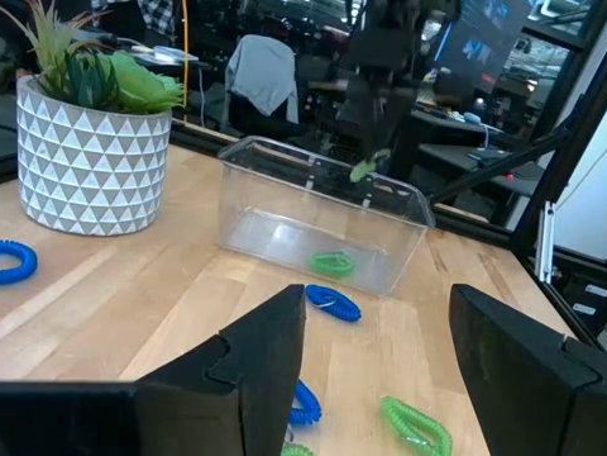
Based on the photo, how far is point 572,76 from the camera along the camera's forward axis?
3434 millimetres

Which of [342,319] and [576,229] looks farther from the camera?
[576,229]

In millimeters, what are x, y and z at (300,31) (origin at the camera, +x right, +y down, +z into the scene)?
(-19, -1560, 3271)

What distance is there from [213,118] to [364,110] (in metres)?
2.815

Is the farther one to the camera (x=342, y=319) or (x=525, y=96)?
(x=525, y=96)

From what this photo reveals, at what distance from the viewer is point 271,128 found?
297.7cm

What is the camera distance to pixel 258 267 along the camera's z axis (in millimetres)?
452

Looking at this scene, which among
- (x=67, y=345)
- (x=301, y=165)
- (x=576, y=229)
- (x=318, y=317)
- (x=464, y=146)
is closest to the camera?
(x=67, y=345)

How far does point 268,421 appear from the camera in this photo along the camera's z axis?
0.071 metres

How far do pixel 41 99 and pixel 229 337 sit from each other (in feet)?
1.262

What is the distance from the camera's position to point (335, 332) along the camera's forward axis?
38.4 cm

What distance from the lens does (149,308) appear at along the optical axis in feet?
1.148

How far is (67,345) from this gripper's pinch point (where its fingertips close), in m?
0.268

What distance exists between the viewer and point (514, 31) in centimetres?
137.4

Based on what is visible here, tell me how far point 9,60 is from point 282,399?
4076 mm

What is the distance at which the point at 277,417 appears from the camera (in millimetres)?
77

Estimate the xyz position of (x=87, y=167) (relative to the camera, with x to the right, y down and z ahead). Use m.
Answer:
(-0.195, -0.055, 0.392)

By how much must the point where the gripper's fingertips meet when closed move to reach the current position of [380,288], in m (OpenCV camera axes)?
(0.067, 0.048, 0.352)

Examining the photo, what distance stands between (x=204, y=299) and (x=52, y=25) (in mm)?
268

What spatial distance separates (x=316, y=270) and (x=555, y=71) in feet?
13.278

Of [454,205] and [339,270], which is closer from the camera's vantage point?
[339,270]

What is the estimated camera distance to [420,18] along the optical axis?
0.384 metres

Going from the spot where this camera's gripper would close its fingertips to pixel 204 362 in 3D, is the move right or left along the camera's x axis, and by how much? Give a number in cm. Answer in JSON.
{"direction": "left", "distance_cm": 3.6}

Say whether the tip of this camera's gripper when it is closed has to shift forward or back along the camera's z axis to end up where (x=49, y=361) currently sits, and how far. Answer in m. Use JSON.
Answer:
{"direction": "forward", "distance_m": 0.172}

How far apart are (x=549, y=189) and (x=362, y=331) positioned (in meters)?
0.508

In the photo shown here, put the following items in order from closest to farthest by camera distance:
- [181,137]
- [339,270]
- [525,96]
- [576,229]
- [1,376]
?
1. [1,376]
2. [339,270]
3. [181,137]
4. [576,229]
5. [525,96]

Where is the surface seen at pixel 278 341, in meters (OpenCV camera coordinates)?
(-0.004, 0.020, 0.074)
